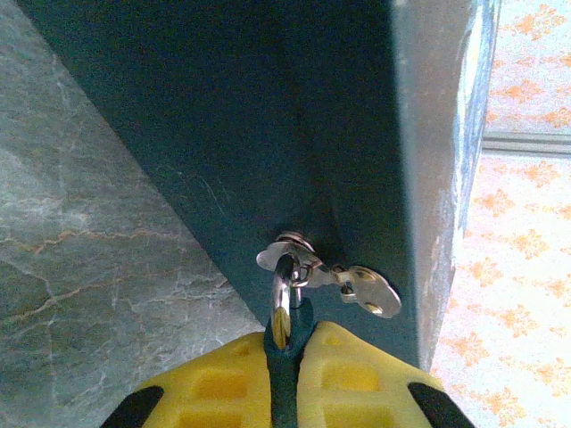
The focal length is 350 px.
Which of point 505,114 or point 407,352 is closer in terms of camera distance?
point 407,352

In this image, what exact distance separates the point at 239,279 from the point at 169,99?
8.0cm

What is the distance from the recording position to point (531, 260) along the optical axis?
2.053 ft

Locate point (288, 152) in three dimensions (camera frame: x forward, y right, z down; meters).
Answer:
(0.062, 0.001, -0.011)

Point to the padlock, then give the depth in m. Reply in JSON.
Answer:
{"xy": [285, 382], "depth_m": 0.075}

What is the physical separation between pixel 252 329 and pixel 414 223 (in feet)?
0.388

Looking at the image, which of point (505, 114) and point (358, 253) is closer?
point (358, 253)

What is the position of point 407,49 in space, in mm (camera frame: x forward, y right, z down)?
(41, 15, -20)

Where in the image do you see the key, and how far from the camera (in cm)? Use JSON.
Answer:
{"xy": [368, 292], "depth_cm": 8.2}

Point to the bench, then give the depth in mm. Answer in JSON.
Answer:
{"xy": [90, 249], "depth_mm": 89}

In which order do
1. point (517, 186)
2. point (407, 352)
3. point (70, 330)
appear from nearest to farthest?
point (70, 330) → point (407, 352) → point (517, 186)

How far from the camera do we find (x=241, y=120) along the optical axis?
0.202 feet

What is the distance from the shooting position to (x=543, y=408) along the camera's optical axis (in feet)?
1.801

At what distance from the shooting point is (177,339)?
0.122m

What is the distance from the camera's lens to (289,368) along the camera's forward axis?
0.076 meters

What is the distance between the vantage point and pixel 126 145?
0.299ft

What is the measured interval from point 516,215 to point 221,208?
734mm

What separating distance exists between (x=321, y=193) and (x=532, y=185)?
769 millimetres

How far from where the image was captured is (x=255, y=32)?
1.86 inches

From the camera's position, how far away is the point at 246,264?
116 millimetres
